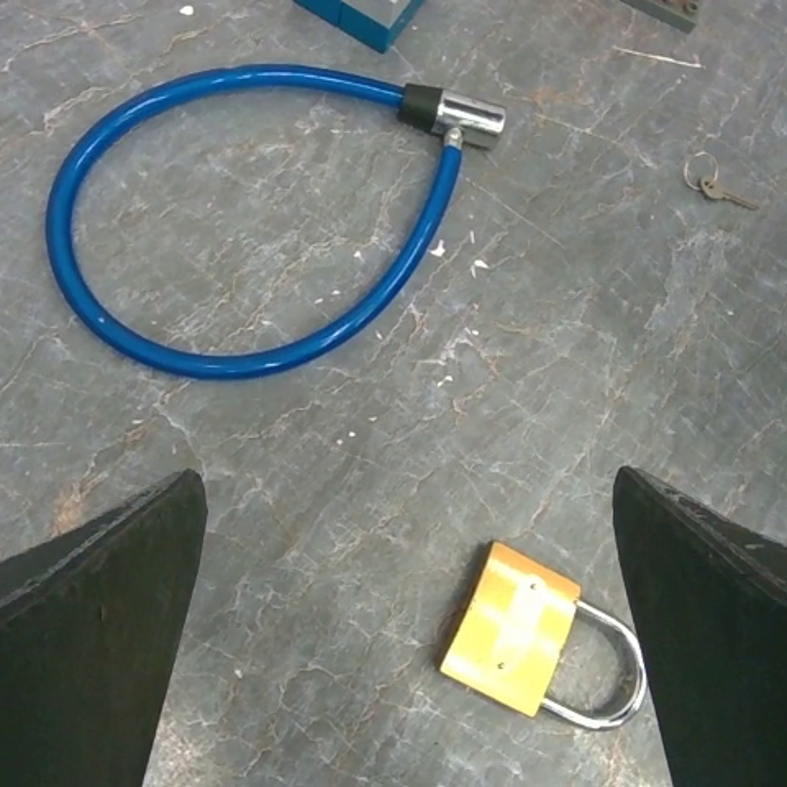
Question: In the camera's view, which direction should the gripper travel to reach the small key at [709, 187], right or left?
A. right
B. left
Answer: A

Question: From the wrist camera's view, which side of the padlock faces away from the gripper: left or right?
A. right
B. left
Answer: A

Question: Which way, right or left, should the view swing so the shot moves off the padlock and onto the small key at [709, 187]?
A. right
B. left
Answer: A

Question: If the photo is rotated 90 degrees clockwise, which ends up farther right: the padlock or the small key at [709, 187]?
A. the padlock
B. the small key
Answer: B

